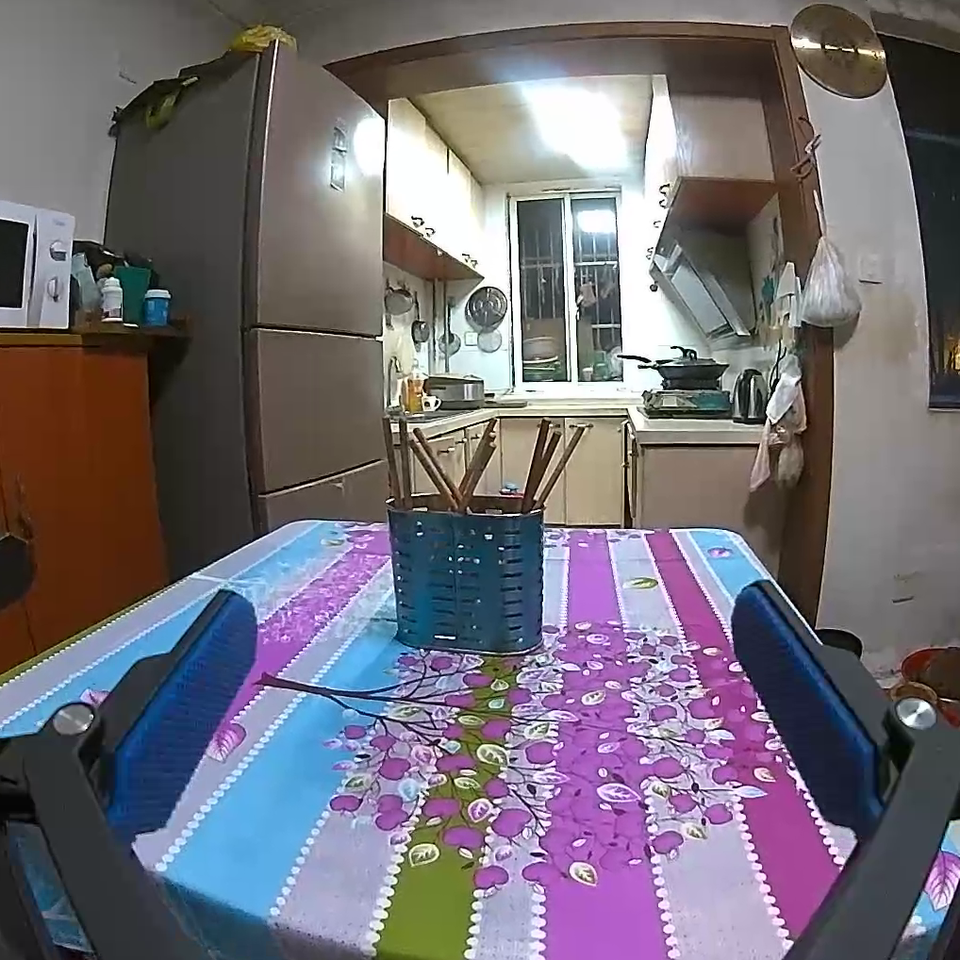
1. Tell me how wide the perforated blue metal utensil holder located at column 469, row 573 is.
Around 140 mm
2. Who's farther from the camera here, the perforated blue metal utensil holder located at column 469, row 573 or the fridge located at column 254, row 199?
The fridge
